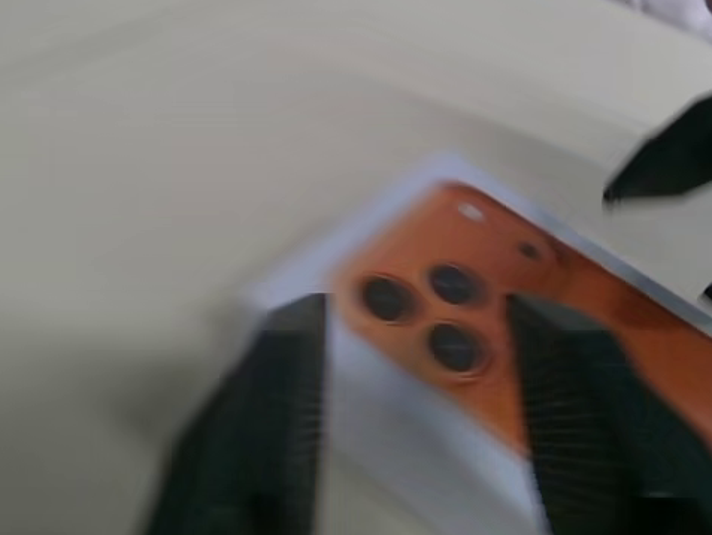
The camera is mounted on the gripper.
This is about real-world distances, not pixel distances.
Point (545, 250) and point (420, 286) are 5 centimeters apart.
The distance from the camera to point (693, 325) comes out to 18 centimeters.
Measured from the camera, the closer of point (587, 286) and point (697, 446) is point (697, 446).
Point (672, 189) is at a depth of 18 centimeters.
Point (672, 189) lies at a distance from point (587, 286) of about 4 centimeters.
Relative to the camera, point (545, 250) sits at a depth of 19 centimeters.
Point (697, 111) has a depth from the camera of 17 centimeters.
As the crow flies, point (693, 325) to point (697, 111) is 7 centimeters.
